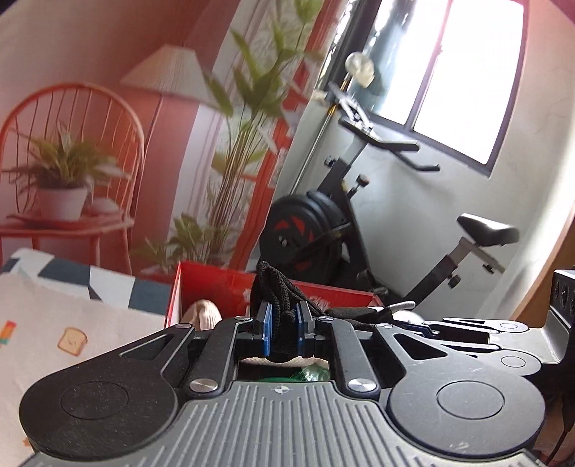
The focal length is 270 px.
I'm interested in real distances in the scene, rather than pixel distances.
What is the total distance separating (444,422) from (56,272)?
1.789ft

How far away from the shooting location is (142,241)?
0.728m

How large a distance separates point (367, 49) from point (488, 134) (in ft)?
3.063

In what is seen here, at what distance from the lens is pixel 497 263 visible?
0.689 metres

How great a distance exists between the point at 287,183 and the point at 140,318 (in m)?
1.214

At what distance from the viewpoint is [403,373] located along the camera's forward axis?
0.064 metres

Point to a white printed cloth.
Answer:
(54, 330)

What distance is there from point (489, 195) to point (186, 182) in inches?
46.13

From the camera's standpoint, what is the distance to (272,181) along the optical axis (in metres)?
0.952

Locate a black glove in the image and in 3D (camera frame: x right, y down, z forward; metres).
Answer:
(276,287), at (-0.003, 0.024, 0.143)

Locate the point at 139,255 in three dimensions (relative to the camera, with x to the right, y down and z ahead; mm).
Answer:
(-440, 40, 741)

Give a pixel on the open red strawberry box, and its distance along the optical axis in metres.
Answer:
[215, 283], 0.347 metres

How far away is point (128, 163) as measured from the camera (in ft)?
1.899

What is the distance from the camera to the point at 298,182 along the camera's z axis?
4.909 feet

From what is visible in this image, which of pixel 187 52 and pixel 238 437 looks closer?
pixel 238 437

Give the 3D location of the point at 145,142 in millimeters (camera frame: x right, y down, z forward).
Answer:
(-347, -251, 580)

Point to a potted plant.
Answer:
(64, 187)

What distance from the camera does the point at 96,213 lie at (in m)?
0.577

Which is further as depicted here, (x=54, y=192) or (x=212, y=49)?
(x=212, y=49)

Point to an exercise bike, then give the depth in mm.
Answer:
[319,217], 1160 mm

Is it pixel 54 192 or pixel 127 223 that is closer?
pixel 54 192

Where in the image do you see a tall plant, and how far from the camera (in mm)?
(244, 143), 782 mm

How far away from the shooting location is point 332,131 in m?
1.403
